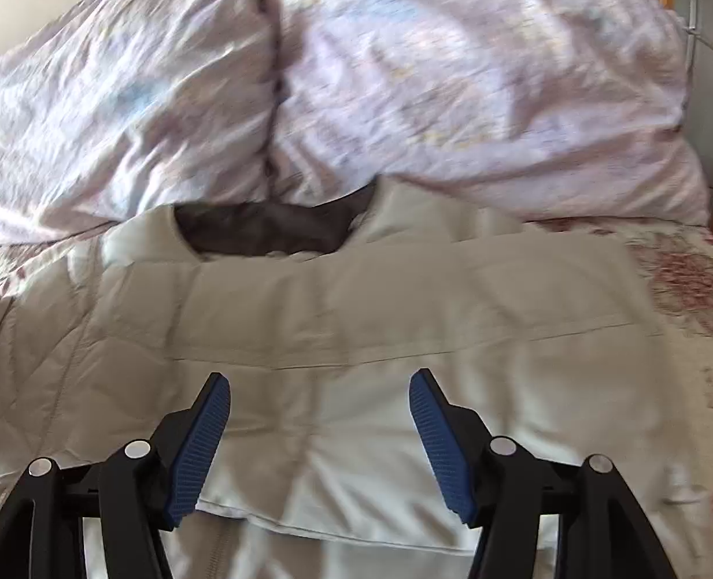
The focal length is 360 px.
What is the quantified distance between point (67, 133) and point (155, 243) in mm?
227

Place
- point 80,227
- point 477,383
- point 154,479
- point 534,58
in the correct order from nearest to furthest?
1. point 154,479
2. point 477,383
3. point 534,58
4. point 80,227

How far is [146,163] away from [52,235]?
0.645 ft

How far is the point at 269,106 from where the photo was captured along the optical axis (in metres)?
0.32

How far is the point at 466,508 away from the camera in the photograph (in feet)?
0.21

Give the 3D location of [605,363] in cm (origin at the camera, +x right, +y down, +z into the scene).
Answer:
(12.5, 3.6, 14.3)

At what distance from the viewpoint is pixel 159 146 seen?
0.953ft

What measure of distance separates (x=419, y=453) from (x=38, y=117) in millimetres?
559

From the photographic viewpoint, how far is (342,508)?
0.482 feet

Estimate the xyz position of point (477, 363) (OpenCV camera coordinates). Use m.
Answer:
(0.058, 0.035, 0.159)

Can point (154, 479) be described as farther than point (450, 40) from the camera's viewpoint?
No

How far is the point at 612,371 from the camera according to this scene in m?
0.14

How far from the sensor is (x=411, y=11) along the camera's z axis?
0.796 ft

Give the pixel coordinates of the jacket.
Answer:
[379, 345]

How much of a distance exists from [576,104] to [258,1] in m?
0.33

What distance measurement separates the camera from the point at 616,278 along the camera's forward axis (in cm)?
18.1

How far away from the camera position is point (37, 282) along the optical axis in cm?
25.2
